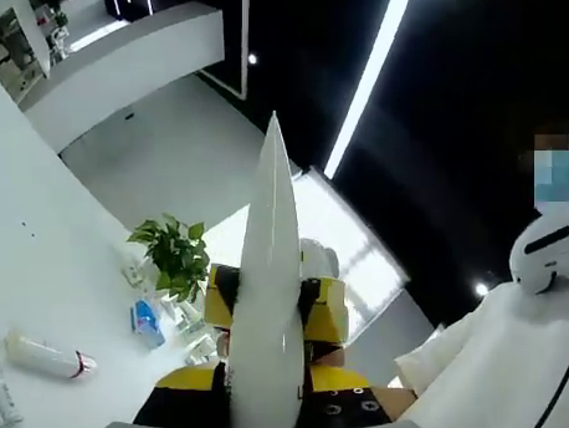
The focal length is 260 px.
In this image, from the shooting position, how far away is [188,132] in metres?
3.00

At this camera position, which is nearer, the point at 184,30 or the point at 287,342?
the point at 287,342

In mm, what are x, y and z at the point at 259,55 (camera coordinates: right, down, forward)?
(-245, -1830, 2612)

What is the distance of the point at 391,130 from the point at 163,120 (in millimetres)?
2694

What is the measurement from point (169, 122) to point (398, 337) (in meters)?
3.75

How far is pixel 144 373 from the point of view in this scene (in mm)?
474

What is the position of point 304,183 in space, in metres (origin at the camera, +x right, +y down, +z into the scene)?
(0.237, -0.349, 2.997)

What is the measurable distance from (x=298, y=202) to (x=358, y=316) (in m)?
1.37

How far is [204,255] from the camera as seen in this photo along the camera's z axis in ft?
3.42

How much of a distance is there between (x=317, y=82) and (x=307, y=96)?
0.23 metres

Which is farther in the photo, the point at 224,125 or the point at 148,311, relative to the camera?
the point at 224,125

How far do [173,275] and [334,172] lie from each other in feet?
6.62

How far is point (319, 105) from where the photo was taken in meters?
2.56

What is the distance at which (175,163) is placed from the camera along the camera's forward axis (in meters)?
2.79

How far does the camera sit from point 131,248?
4.014 feet

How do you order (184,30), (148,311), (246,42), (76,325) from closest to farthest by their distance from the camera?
(76,325)
(148,311)
(184,30)
(246,42)

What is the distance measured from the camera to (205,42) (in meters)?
2.37

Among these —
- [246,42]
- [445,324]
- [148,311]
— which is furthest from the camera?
[445,324]

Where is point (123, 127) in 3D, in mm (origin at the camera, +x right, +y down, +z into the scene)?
(-2065, -1206, 2857)

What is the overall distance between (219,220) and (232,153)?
863 millimetres

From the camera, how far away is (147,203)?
253.6cm

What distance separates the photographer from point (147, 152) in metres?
2.78
